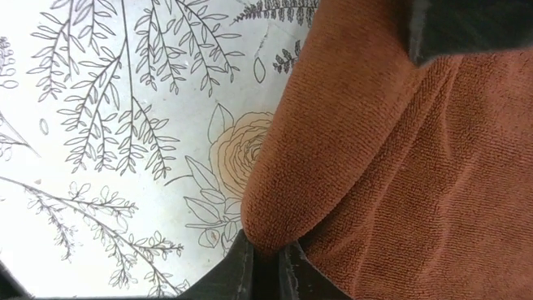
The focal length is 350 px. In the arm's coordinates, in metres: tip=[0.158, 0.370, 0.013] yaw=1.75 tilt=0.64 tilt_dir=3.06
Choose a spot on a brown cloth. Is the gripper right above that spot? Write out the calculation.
Brown cloth: pixel (432, 173)
Spot straight below the gripper: (263, 228)
Gap right in the picture ≈ 0.071 m
Gap up in the picture ≈ 0.026 m
Picture right, in the arm's axes = (cos(yaw), sin(yaw)) = (cos(1.75), sin(1.75)) = (-0.178, 0.984)
Picture up, in the arm's axes = (-sin(yaw), cos(yaw)) = (-0.984, -0.178)
Move = gap right × picture right + gap up × picture up = 0.071 × (-0.178, 0.984) + 0.026 × (-0.984, -0.178) = (-0.038, 0.065) m
New position = tip + move = (0.158, 0.370) + (-0.038, 0.065) = (0.120, 0.435) m
Length of the move = √((-0.038)² + 0.065²) = 0.075 m
Lined up (within 0.02 m)? 0.075 ≥ 0.02, so no
